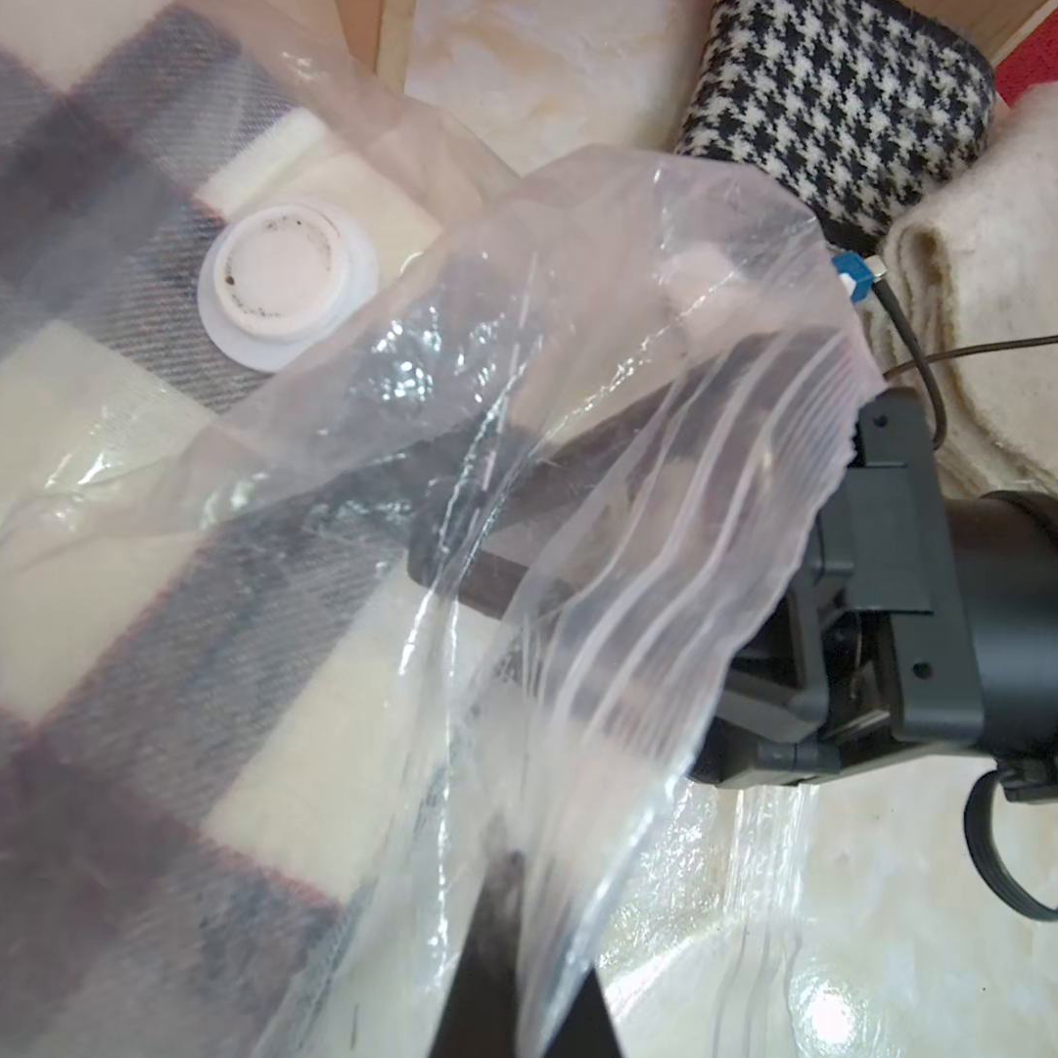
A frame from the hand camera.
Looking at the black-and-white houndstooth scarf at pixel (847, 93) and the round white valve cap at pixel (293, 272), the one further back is the black-and-white houndstooth scarf.
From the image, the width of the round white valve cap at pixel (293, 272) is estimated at 0.054 metres.
